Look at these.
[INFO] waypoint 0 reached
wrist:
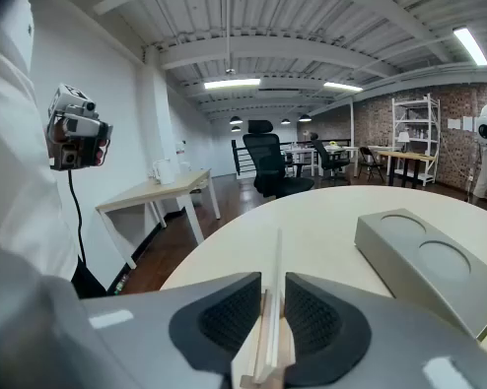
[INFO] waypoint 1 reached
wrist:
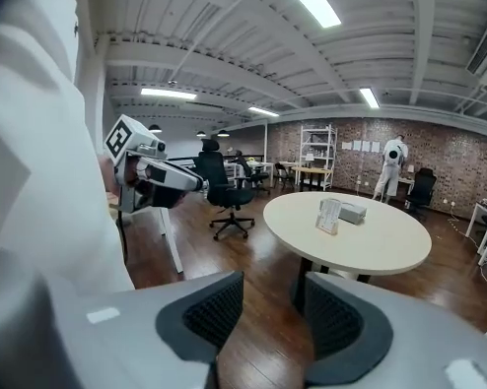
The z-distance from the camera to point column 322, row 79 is 8.9 feet.
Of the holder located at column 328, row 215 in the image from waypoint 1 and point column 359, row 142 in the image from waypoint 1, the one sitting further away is point column 359, row 142 in the image from waypoint 1.
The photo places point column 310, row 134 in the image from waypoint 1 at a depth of 14.9 feet.
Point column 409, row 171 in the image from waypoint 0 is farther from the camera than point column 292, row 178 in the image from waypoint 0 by 2.1 feet.
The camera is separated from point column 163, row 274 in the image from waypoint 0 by 4.2 feet.
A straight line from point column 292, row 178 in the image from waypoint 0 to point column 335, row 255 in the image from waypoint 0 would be 5.1 feet long.
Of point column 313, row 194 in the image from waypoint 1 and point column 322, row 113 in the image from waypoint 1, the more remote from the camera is point column 322, row 113 in the image from waypoint 1.
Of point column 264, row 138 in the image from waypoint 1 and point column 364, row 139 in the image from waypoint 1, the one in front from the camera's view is point column 364, row 139 in the image from waypoint 1.
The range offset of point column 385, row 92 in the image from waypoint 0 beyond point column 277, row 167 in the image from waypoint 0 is 2.7 feet.
